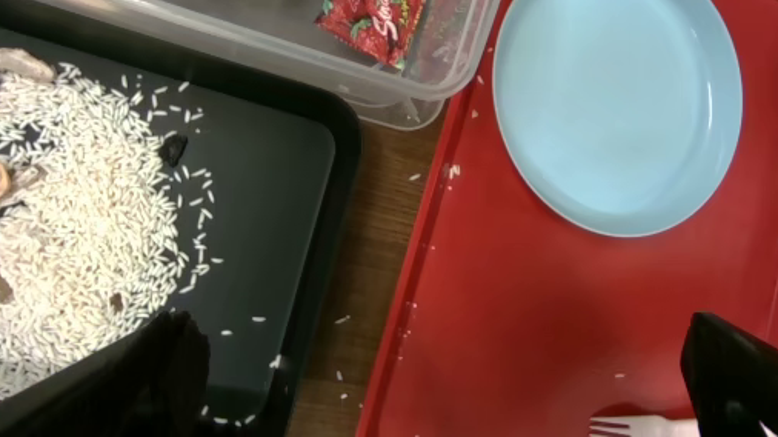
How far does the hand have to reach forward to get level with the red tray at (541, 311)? 6.6 inches
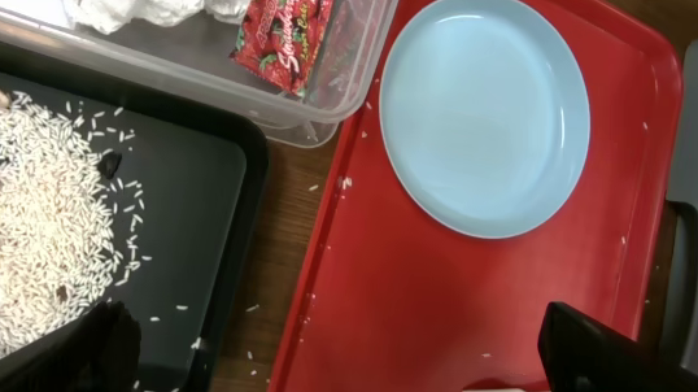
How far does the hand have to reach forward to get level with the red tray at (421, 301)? 6.6 inches
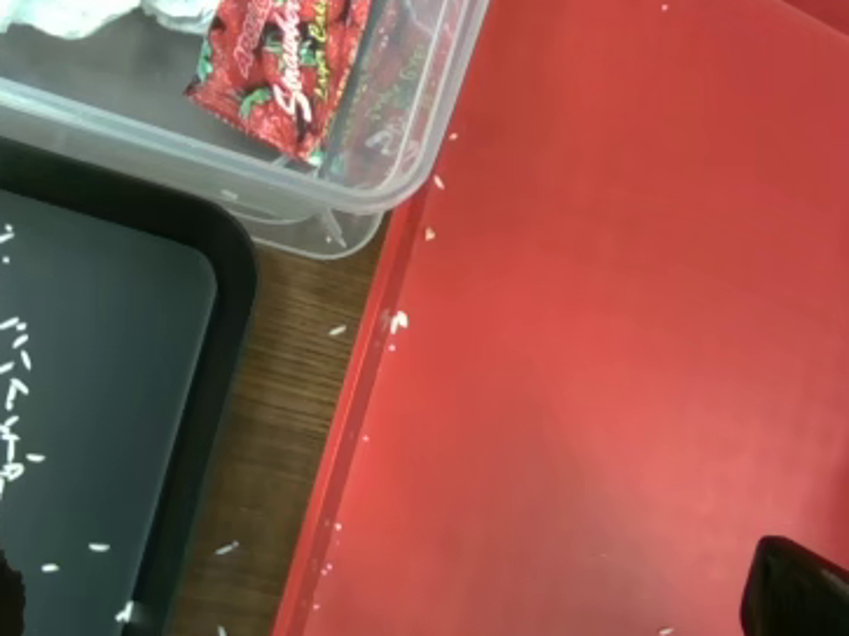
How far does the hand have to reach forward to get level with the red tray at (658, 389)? 8.3 inches
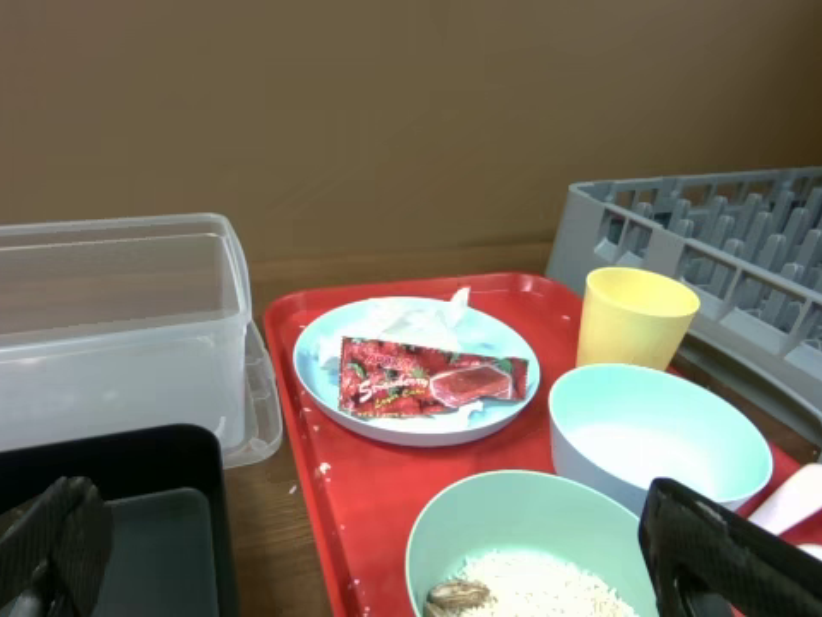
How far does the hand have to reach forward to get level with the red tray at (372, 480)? 7.3 inches
